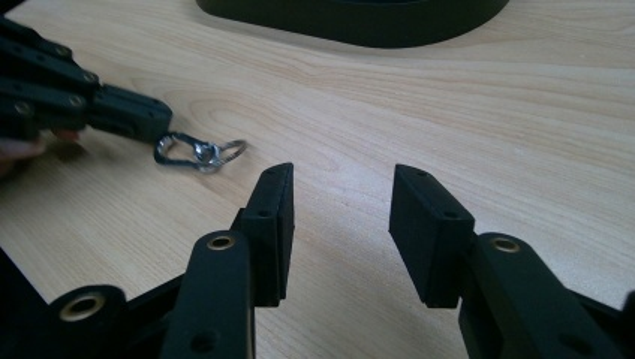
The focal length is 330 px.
[INFO] depth at the clip at <180, 151>: 20.2 cm
[INFO] the clip at <180, 151> to the spot at pixel <300, 66> straight line: 9.8 cm
[INFO] viewer distance to the spot at pixel <617, 163>: 14.1 cm
[INFO] the spot at pixel <542, 123> distance to camera: 15.9 cm
[INFO] the spot at pixel <610, 96> camera range: 16.0 cm
[INFO] the spot at pixel <93, 278> distance to camera: 16.3 cm
[INFO] the spot at pixel <444, 38> range from camera: 20.6 cm
[INFO] spatial distance the spot at pixel <444, 38> to the spot at pixel <542, 123>: 8.3 cm
